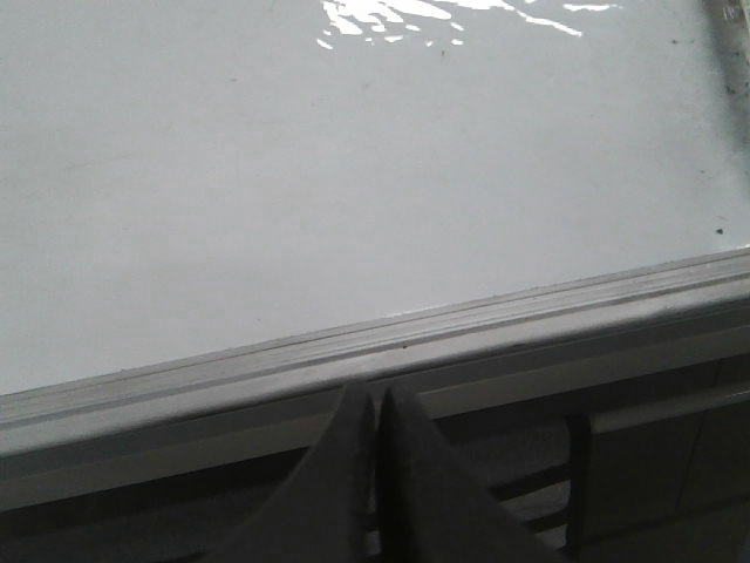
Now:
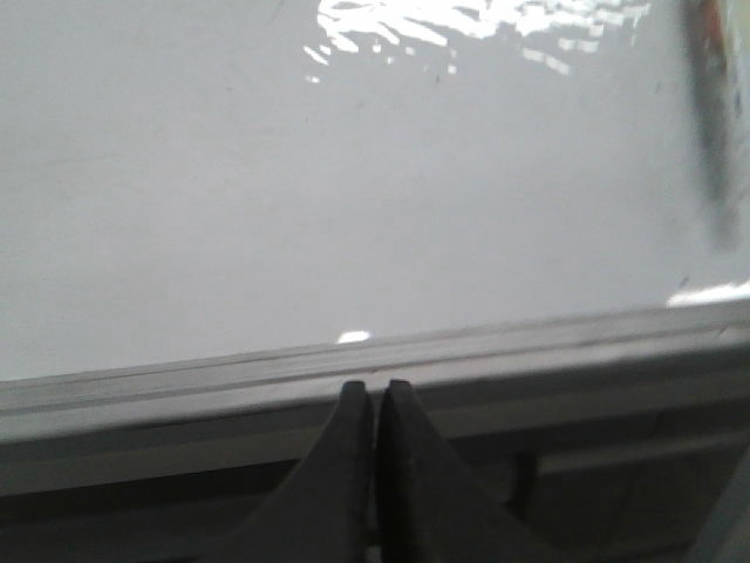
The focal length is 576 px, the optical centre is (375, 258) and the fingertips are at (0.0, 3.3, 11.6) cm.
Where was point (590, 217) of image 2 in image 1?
[613, 175]
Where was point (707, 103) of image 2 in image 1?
[727, 56]
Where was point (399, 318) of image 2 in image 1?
[426, 291]
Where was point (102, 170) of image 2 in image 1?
[115, 171]
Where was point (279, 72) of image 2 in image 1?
[283, 60]
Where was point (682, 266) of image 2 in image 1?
[716, 215]
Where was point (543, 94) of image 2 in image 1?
[553, 59]
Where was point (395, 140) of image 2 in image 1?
[405, 117]
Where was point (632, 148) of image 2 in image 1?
[651, 104]
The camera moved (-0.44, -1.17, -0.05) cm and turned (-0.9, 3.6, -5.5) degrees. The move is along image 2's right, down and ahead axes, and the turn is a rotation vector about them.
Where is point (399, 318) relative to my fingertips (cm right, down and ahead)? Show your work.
In image 1: (426, 291)
Lens distortion: small
With the camera's turn undone = (426, 291) rotated by (0.9, -3.6, 5.5) degrees = (387, 285)
Shift in y = 285 - 318 = -33 px
Pixels from centre = 285 - 258 = 27 px
Depth = (focal length * move down - pixels from centre * move ahead) / shift = (576 * (-1.17) - 27 * (-0.05)) / (-33) = (-673.92 - (-1.35)) / (-33) = -672.57 / (-33) = 20.4 cm
Right of the camera = (x - centre x) * depth / focal length = (399 - 375) * 20.4 / 576 = 0.8 cm
Down from the camera = (y - centre y) * depth / focal length = (318 - 258) * 20.4 / 576 = 2.1 cm
Offset = (right, down, depth) - fingertips = (0.8, 2.1, 20.4) - (0.0, 3.3, 11.6) = (0.8, -1.2, 8.8) cm
If I closed now, would that point be between the fingertips? no
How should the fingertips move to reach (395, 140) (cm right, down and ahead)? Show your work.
In image 1: (405, 117)
Lens distortion: small
With the camera's turn undone = (405, 117) rotated by (0.9, -3.6, 5.5) degrees = (383, 109)
Shift in y = 109 - 140 = -31 px
Pixels from centre = 109 - 258 = -149 px
Depth = (focal length * move down - pixels from centre * move ahead) / shift = (576 * (-1.17) - (-149) * (-0.05)) / (-31) = (-673.92 - 7.45) / (-31) = -681.37 / (-31) = 22.0 cm
Right of the camera = (x - centre x) * depth / focal length = (395 - 375) * 22.0 / 576 = 0.8 cm
Down from the camera = (y - centre y) * depth / focal length = (140 - 258) * 22.0 / 576 = -4.5 cm
Offset = (right, down, depth) - fingertips = (0.8, -4.5, 22.0) - (0.0, 3.3, 11.6) = (0.8, -7.8, 10.4) cm
If I closed now, would that point be between the fingertips? no
